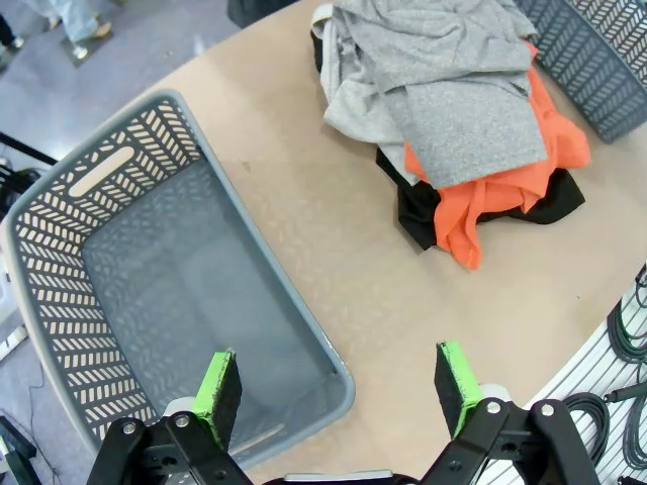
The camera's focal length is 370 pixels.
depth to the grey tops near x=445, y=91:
29.2 centimetres
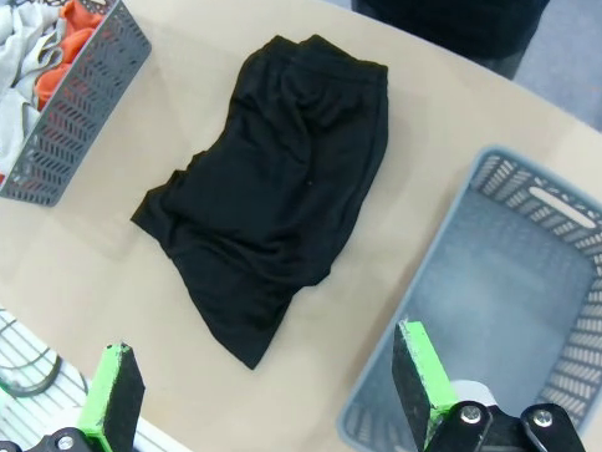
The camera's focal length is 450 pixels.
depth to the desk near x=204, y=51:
58.3 centimetres
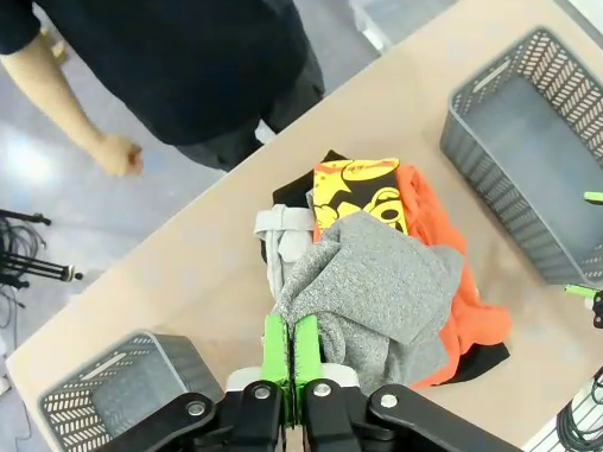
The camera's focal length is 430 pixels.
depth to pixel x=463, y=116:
60.1 centimetres
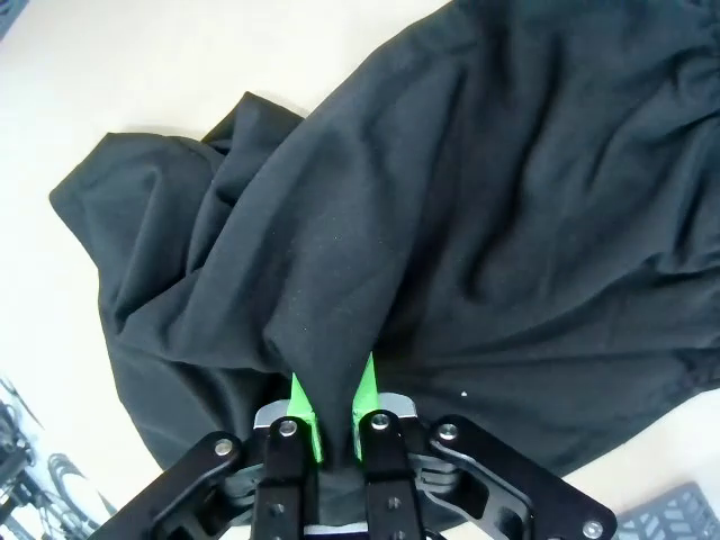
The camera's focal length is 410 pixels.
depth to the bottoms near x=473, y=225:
13.3 centimetres
